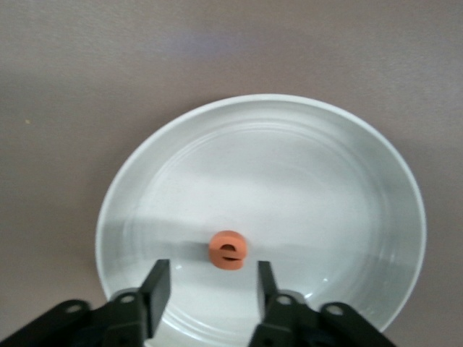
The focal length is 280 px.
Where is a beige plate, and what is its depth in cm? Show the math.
Position in the image: (325, 174)
Opposite edges: (95, 238), (422, 200)
Span in the image = sqrt((422 - 95)^2 + (238 - 200)^2) = 329 px
Actual span: about 18.9 cm
Depth = focal length * actual span / span in the image = 280 * 18.9 / 329 = 16.1 cm
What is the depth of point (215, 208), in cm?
18.0
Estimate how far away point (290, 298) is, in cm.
11.5
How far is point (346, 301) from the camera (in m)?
0.197
